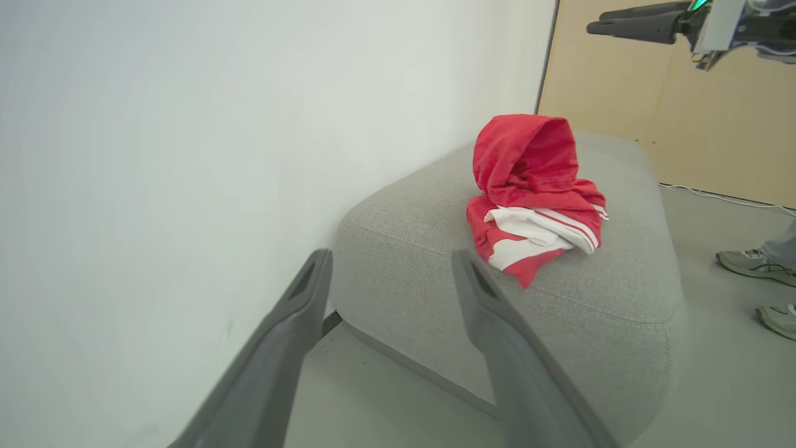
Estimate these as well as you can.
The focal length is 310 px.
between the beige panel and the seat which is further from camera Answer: the beige panel
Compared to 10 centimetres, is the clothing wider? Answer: yep
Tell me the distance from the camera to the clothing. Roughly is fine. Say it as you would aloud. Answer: forty-one centimetres
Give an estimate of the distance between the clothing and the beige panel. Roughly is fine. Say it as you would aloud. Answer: one hundred sixty-one centimetres
